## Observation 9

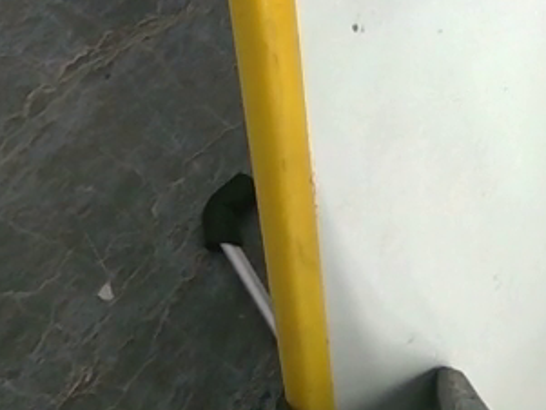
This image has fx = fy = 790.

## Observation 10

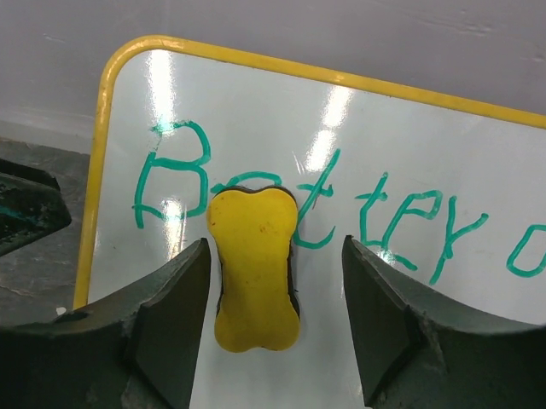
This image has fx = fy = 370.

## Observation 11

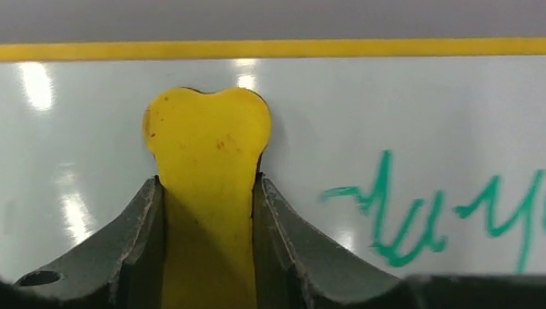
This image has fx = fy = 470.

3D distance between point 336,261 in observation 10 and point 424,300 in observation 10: 9.4 cm
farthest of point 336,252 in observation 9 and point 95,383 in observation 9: point 95,383 in observation 9
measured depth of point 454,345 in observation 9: 13.8 cm
